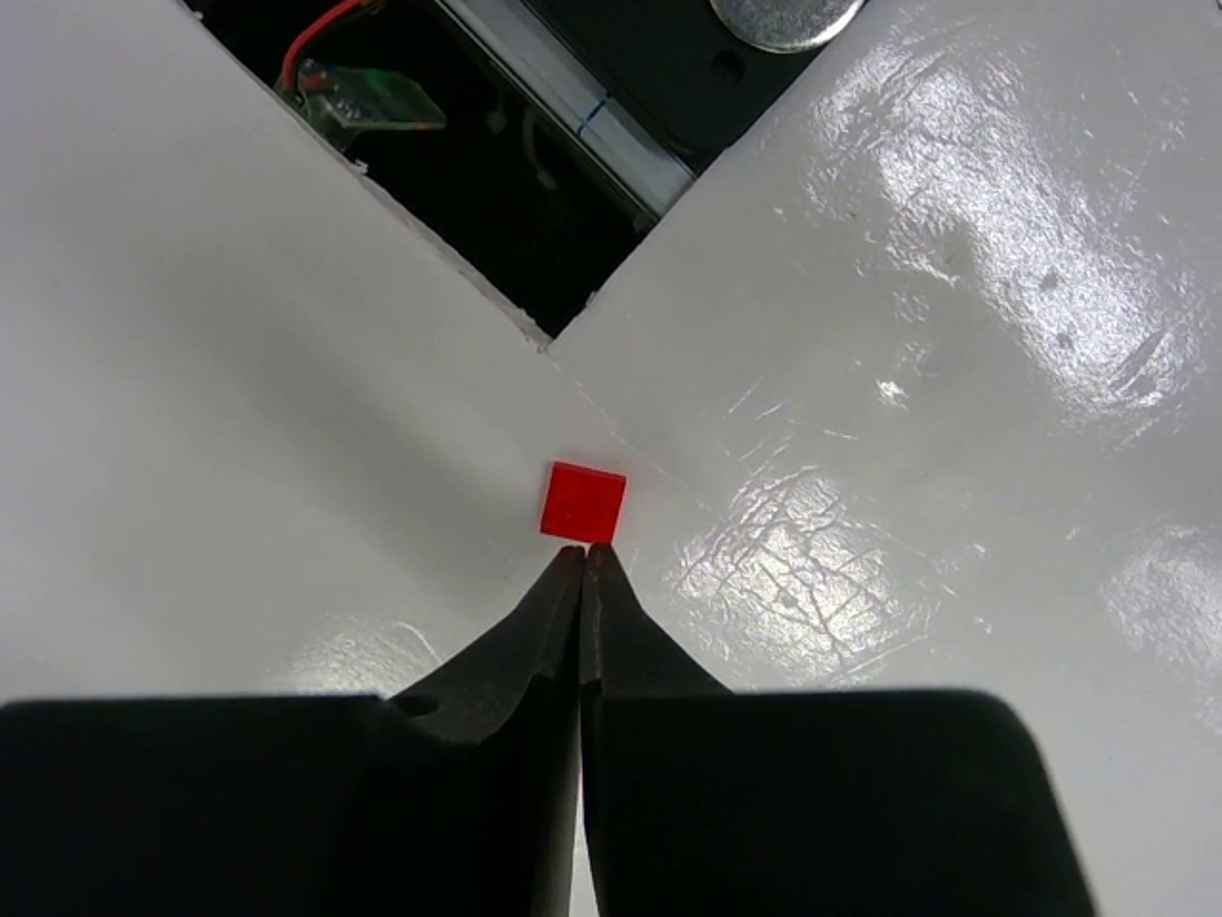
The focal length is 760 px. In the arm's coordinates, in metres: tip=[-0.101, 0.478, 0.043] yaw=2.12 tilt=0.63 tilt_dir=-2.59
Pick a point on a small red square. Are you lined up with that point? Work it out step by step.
Small red square: pixel (583, 501)
Where the gripper would land if lowered vertically: (591, 530)
Error right in the picture ≈ -0.002 m
Error up in the picture ≈ 0.007 m
Picture right, in the arm's axes = (cos(yaw), sin(yaw)) = (cos(2.12), sin(2.12)) = (-0.522, 0.853)
Picture up, in the arm's axes = (-sin(yaw), cos(yaw)) = (-0.853, -0.522)
Move = error right × picture right + error up × picture up = -0.002 × (-0.522, 0.853) + 0.007 × (-0.853, -0.522) = (-0.005, -0.005) m
Target = tip + move = (-0.101, 0.478) + (-0.005, -0.005) = (-0.106, 0.473) m
Length of the move = √((-0.005)² + (-0.005)²) = 0.007 m
Lined up (within 0.02 m)? 0.007 < 0.02, so yes
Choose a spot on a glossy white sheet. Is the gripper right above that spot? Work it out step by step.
Glossy white sheet: pixel (898, 381)
Where the gripper would land if lowered vertically: (591, 530)
Error right in the picture ≈ 0.064 m
Error up in the picture ≈ 0.034 m
Picture right, in the arm's axes = (cos(yaw), sin(yaw)) = (cos(2.12), sin(2.12)) = (-0.522, 0.853)
Picture up, in the arm's axes = (-sin(yaw), cos(yaw)) = (-0.853, -0.522)
Move = error right × picture right + error up × picture up = 0.064 × (-0.522, 0.853) + 0.034 × (-0.853, -0.522) = (-0.062, 0.037) m
Target = tip + move = (-0.101, 0.478) + (-0.062, 0.037) = (-0.163, 0.515) m
Length of the move = √((-0.062)² + 0.037²) = 0.072 m
Lined up (within 0.02 m)? 0.072 ≥ 0.02, so no
